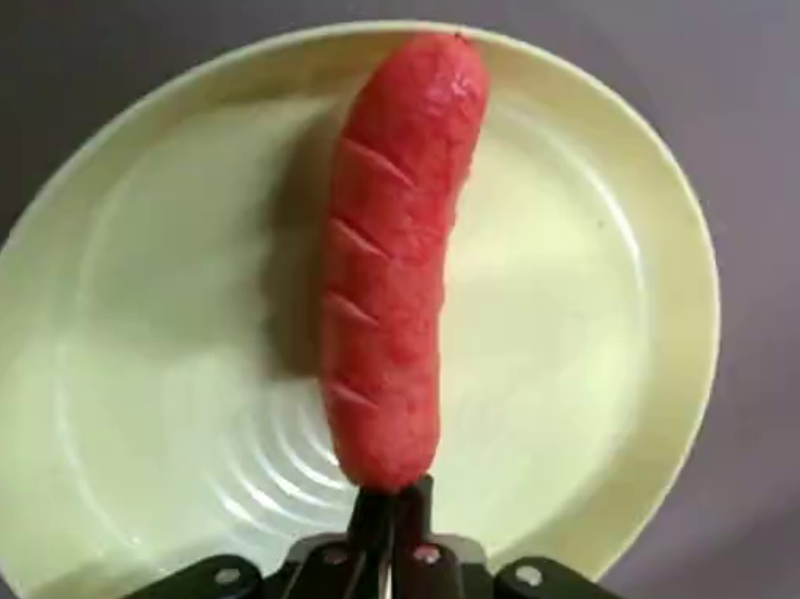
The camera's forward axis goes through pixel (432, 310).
> What are the camera-frame x, y, z coordinates of the sausage, in mm? The axes are x right, y forward, z up.
(-5, 115, 31)
